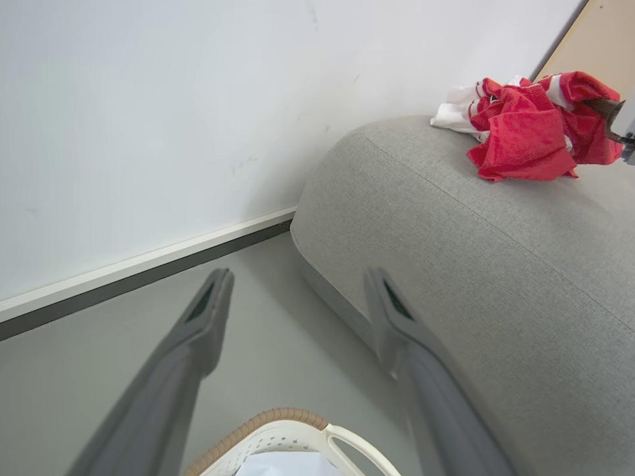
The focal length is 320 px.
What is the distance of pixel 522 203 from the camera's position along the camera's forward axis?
41.4 centimetres

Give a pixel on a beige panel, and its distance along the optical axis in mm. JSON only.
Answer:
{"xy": [627, 39], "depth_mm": 1227}

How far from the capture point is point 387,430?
498 millimetres

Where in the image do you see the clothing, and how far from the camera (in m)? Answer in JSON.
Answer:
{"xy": [528, 129], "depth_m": 0.414}

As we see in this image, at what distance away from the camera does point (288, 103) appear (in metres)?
0.522

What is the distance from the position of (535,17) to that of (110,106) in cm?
125.7

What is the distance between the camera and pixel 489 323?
38.9cm

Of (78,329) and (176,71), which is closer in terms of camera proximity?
(176,71)

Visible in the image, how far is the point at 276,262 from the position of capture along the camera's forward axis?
694mm

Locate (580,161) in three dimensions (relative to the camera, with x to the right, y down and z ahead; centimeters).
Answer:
(35.3, -10.3, 45.6)

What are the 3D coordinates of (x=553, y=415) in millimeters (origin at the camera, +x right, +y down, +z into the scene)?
(267, 201, 367)

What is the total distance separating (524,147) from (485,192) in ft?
0.229

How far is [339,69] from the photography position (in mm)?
560

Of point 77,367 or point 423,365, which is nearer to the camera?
point 423,365

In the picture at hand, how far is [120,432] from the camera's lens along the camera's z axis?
0.052 metres

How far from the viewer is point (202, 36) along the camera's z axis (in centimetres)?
35.8

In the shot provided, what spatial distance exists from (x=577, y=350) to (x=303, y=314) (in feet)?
1.325

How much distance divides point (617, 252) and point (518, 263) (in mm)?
127

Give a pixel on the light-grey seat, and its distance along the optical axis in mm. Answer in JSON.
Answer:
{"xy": [495, 277], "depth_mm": 382}

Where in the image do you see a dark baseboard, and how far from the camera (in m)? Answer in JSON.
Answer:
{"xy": [67, 303], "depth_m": 0.437}

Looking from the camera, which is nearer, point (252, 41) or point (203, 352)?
point (203, 352)
